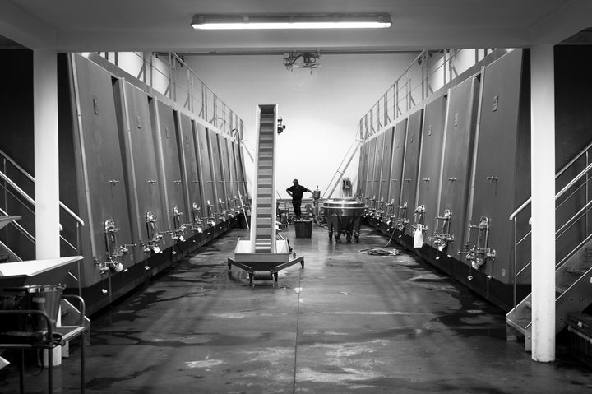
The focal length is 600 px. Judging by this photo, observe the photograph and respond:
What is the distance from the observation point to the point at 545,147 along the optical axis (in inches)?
209

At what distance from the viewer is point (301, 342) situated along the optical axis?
19.8ft

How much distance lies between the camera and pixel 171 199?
10617mm

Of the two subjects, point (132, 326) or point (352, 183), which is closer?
point (132, 326)

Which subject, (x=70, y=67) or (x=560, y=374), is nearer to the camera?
(x=560, y=374)

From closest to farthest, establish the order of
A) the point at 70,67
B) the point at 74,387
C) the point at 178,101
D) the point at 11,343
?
the point at 11,343 < the point at 74,387 < the point at 70,67 < the point at 178,101

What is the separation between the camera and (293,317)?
7.20 metres

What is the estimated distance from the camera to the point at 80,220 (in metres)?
6.03

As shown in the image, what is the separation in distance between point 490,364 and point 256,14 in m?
3.63

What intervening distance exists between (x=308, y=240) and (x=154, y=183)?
24.9 ft

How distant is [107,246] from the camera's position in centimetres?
704

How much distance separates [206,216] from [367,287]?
5.95 m

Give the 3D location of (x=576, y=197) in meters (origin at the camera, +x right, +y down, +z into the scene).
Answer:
(2.98, 0.00, 6.33)

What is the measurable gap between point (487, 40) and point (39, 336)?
4440mm

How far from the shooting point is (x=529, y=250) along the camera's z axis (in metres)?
6.26

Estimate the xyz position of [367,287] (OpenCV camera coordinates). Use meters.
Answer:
(1.10, 1.40, 9.26)

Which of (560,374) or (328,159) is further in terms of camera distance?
(328,159)

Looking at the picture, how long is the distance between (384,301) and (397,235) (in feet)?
25.0

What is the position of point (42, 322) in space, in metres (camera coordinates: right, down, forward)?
(-1.56, 0.77, 3.68)

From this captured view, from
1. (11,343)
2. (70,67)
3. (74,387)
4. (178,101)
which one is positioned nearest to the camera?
(11,343)

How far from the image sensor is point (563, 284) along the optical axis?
19.9 ft

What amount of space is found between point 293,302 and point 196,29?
4.09 meters

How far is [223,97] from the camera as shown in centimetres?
2472
